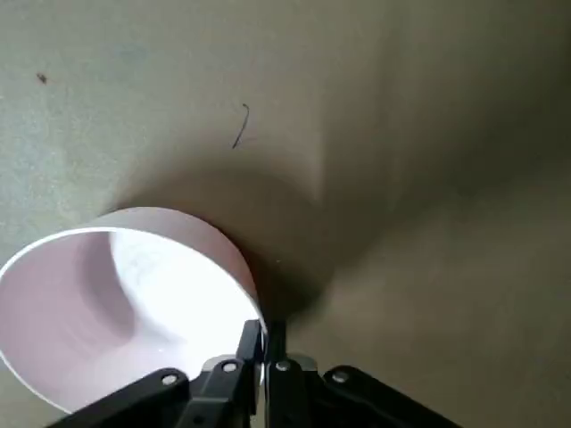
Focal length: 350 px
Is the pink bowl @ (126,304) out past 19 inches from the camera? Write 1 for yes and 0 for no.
0
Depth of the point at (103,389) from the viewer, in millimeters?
Its depth is about 176 millimeters.
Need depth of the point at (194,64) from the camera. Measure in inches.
5.4 inches, roughly.
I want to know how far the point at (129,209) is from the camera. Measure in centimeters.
Looks like 16.1 centimeters.
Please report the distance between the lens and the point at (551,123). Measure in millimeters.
The camera is 147 millimeters from the point at (551,123).
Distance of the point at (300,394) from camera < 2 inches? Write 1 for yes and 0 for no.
0
